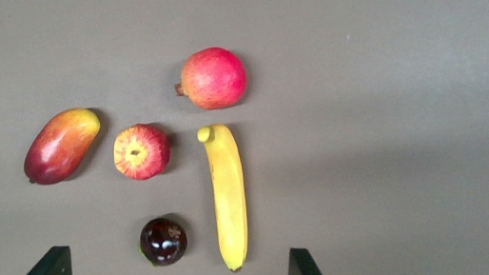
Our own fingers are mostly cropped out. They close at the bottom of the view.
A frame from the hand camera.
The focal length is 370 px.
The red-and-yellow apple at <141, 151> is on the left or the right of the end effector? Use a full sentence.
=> In the photo, the red-and-yellow apple at <141, 151> is found to the left of the gripper.
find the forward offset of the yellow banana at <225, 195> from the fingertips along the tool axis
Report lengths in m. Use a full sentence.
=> Only counting the approach direction, the yellow banana at <225, 195> is forward of the fingertip plane by 0.278 metres.
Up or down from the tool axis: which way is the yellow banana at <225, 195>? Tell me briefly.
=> The gripper should go down.
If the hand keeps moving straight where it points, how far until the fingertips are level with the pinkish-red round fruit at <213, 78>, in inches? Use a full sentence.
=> Along where the gripper points, the separation between its tips and the pinkish-red round fruit at <213, 78> is 10.3 inches.
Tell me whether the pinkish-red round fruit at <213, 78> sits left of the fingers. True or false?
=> false
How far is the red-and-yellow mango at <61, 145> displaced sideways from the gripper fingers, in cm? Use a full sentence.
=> Compared with the fingertips, the red-and-yellow mango at <61, 145> sits off to the side by 16.7 centimetres to the left.
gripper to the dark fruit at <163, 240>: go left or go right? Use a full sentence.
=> From the hand's current position, the dark fruit at <163, 240> is to the left.
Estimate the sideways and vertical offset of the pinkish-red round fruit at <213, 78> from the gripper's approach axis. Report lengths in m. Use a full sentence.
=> It's 0.022 metres to the right and 0.095 metres up in the gripper's frame.
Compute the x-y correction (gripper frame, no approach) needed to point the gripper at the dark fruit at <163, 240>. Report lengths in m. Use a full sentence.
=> It's 0.039 metres to the left and 0.101 metres down in the gripper's frame.
